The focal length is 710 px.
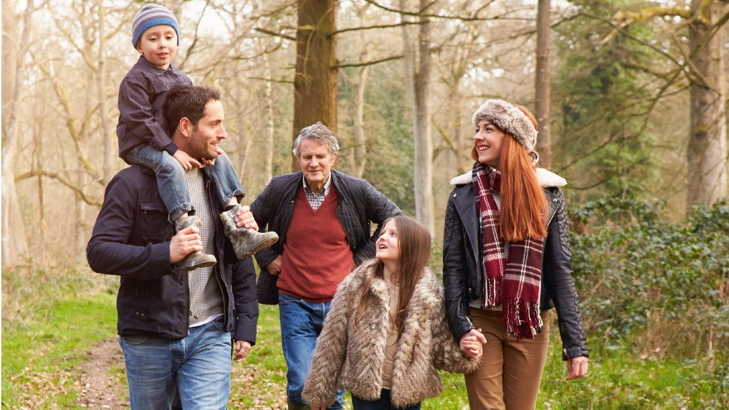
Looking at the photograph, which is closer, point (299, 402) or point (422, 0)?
point (299, 402)

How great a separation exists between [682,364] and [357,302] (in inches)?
194

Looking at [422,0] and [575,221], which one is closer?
[575,221]

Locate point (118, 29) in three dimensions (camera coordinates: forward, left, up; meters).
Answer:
(23.12, 8.03, 5.71)

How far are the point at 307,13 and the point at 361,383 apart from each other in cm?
667

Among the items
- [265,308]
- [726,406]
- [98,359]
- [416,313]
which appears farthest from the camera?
[265,308]

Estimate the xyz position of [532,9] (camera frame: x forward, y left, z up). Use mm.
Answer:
(15641, -3696, 4317)

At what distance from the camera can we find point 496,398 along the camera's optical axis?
377 cm

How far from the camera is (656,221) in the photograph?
10.6 m

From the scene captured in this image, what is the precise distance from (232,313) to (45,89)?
25.6m

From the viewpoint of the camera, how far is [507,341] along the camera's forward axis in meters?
3.83

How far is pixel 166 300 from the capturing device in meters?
3.21

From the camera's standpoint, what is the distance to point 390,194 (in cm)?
3117

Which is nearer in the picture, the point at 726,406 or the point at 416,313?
the point at 416,313

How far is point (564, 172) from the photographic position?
1722 cm

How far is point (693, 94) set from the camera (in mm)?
15484

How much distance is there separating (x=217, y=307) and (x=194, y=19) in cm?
2080

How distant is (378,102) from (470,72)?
614 centimetres

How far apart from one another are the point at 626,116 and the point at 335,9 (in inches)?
352

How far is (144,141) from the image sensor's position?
3537 mm

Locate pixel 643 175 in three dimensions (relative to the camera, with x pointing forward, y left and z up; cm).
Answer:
(2222, -874, 92)

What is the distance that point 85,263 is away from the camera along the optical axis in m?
18.2

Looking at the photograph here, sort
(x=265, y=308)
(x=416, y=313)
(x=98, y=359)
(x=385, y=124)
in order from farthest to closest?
(x=385, y=124) > (x=265, y=308) > (x=98, y=359) > (x=416, y=313)
